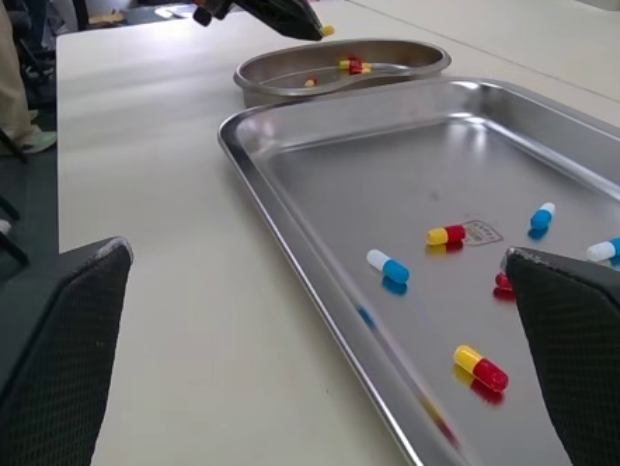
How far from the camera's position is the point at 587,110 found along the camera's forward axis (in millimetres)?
406

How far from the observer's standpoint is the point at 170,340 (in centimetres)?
21.8

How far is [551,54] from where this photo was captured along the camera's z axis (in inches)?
20.57

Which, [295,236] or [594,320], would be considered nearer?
[594,320]

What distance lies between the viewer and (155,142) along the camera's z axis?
1.260ft

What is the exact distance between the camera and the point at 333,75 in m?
0.480

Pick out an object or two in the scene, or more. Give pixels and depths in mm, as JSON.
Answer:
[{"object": "rectangular stainless-steel tray", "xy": [418, 157], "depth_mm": 344}]

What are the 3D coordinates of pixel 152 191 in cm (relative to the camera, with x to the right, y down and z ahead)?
(-9.6, -2.5, 32.6)

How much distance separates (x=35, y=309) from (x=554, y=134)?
33.4 centimetres

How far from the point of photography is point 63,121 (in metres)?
0.427

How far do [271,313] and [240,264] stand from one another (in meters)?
0.039

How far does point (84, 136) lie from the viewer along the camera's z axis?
40.0cm

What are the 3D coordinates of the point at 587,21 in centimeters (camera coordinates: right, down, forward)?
(30.8, -23.6, 61.7)

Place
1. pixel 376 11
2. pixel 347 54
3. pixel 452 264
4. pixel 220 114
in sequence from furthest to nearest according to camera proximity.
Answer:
pixel 376 11
pixel 347 54
pixel 220 114
pixel 452 264

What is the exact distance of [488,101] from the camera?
1.256 feet

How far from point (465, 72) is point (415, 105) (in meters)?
0.136

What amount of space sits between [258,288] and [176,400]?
67 mm

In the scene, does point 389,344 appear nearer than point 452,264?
Yes
